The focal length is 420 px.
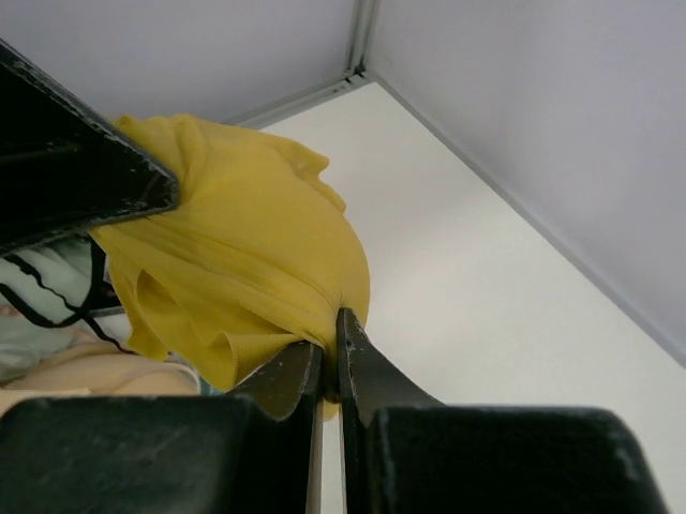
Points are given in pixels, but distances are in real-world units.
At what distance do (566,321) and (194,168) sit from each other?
20.79 inches

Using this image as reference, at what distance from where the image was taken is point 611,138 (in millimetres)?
484

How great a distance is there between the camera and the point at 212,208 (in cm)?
13.9

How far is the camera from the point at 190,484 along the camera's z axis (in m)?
0.030

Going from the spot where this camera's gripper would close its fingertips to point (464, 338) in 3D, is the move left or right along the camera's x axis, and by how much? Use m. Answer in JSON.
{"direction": "right", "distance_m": 0.149}

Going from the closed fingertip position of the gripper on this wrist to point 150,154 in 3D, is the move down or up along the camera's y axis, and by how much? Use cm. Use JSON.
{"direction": "up", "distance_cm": 5.4}

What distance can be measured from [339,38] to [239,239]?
669 mm

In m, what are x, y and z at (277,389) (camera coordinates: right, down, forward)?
(-0.012, 0.024, 0.079)

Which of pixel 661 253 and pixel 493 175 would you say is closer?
pixel 661 253

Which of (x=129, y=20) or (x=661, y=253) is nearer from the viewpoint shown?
(x=129, y=20)

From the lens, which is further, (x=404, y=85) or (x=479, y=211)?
(x=404, y=85)

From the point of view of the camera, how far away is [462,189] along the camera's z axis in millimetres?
620

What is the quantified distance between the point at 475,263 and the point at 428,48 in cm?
33.3

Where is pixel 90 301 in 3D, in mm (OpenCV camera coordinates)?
(-217, 35, 358)

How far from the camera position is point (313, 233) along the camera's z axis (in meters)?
0.142

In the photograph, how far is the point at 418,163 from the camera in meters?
0.633

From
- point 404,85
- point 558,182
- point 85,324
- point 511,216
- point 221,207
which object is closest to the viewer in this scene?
point 221,207

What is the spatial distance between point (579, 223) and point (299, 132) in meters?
0.417

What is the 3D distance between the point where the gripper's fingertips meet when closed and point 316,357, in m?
0.050

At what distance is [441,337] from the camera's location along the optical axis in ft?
1.630

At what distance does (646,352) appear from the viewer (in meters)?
0.530

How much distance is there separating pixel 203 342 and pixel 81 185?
2.19 inches

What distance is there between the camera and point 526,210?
618mm

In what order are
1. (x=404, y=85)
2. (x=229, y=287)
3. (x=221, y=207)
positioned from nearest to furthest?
1. (x=229, y=287)
2. (x=221, y=207)
3. (x=404, y=85)

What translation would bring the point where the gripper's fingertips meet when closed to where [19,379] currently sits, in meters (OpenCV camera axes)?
(-0.229, 0.066, 0.150)

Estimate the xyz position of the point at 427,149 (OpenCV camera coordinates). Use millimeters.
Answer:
(131, -173, 650)

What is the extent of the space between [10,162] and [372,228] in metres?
0.475
